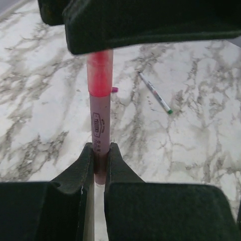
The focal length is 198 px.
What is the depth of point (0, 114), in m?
0.394
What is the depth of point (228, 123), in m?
0.488
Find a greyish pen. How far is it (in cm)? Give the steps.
Pixel: (155, 93)
Opposite edges: (138, 72), (171, 114)
Apparent span = sqrt((171 - 138)^2 + (114 - 72)^2) = 53 px
True span ≈ 13.8 cm
Depth = focal length * true span / apparent span = 198 * 13.8 / 53 = 51.6 cm
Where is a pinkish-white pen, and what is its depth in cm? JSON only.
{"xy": [100, 120], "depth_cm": 10.9}
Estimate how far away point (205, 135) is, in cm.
45.9
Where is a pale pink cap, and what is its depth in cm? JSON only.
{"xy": [100, 73], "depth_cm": 9.3}
